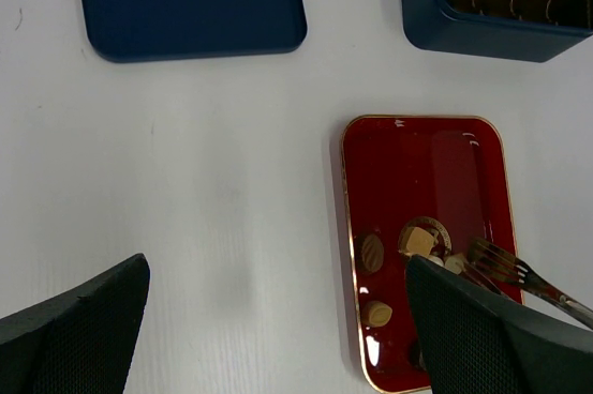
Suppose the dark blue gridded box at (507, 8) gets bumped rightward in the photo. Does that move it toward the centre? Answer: no
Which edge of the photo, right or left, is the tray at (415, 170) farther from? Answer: left
